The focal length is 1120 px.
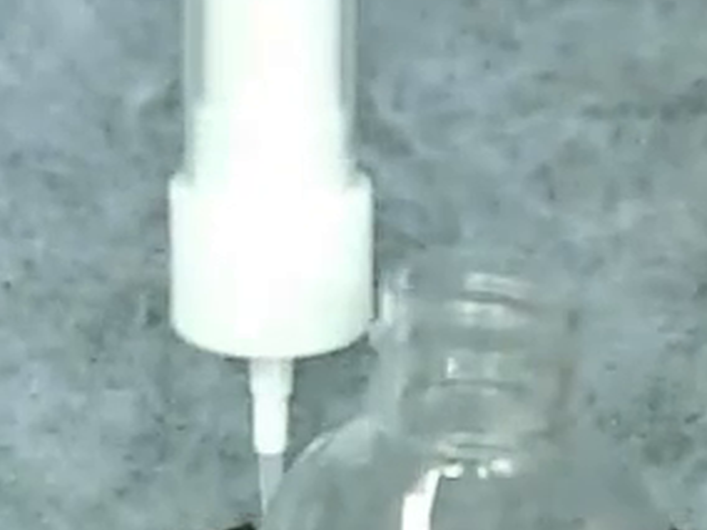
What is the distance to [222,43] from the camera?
11.4 centimetres

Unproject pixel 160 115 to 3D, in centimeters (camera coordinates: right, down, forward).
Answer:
(-2.2, -1.7, 13.3)

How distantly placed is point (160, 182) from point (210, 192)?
0.071 ft

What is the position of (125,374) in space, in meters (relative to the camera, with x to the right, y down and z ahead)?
(-0.030, 0.014, 0.147)

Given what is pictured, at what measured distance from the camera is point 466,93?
0.424ft

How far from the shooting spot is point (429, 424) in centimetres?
11.1

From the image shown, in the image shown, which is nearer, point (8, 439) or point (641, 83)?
point (641, 83)

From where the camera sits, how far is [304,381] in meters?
0.145

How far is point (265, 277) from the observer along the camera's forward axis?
0.118m

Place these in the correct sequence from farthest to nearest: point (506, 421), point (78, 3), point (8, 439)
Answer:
point (8, 439) → point (78, 3) → point (506, 421)

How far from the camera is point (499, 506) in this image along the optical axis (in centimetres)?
10.7

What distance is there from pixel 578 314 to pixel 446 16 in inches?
1.57

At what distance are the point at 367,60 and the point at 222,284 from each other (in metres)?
0.031

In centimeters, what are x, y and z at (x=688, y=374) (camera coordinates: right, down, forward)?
(4.3, 1.4, 14.0)

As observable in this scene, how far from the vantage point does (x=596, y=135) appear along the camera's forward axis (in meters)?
0.130

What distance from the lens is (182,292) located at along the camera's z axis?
121 millimetres

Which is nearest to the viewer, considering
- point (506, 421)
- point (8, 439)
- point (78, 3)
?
point (506, 421)

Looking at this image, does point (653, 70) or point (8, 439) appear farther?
point (8, 439)

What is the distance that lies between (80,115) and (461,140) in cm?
4.4

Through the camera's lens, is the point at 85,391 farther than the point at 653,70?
Yes

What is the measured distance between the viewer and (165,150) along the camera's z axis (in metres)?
0.135

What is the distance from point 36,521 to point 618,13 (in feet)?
0.335

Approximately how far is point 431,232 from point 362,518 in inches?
1.57
